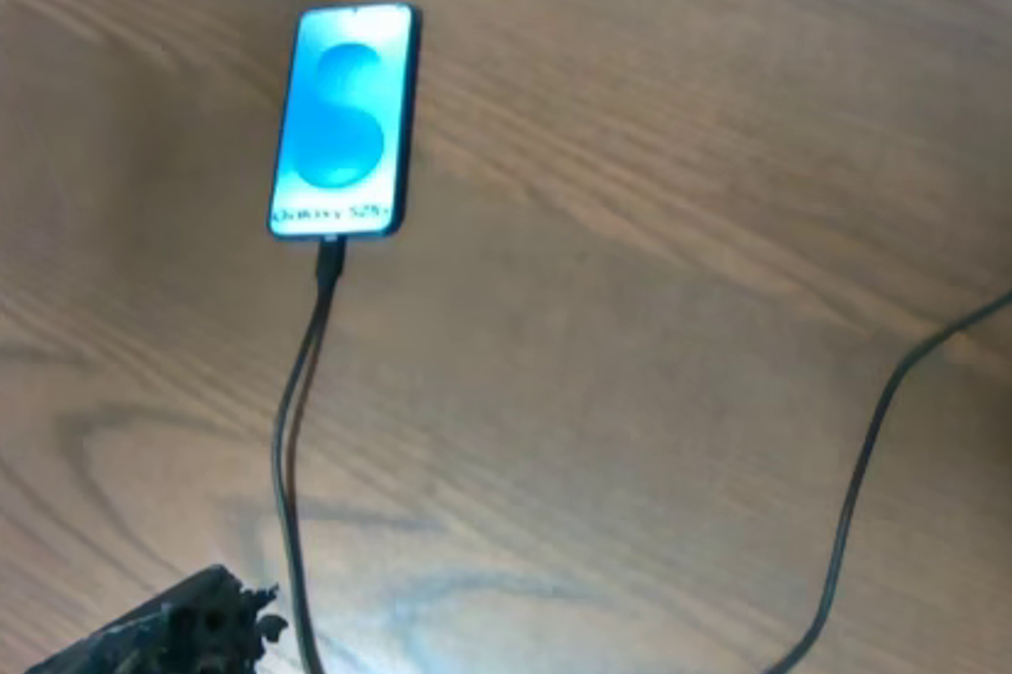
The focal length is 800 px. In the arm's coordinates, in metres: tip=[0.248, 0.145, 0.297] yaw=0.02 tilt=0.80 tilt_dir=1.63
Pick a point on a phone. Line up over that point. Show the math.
Phone: pixel (341, 186)
Going straight down, the gripper lands at: (646, 634)
Error right in the image ≈ -0.173 m
Error up in the image ≈ 0.237 m
Image right, in the arm's axes = (cos(yaw), sin(yaw)) = (cos(0.02), sin(0.02)) = (1.000, 0.020)
Image up, in the arm's axes = (-sin(yaw), cos(yaw)) = (-0.020, 1.000)
Move = error right × image right + error up × image up = -0.173 × (1.000, 0.020) + 0.237 × (-0.020, 1.000) = (-0.178, 0.234) m
Goal = tip + move = (0.248, 0.145) + (-0.178, 0.234) = (0.070, 0.379) m
Length of the move = √((-0.178)² + 0.234²) = 0.294 m
Lined up already (within 0.02 m)? 0.294 ≥ 0.02, so no
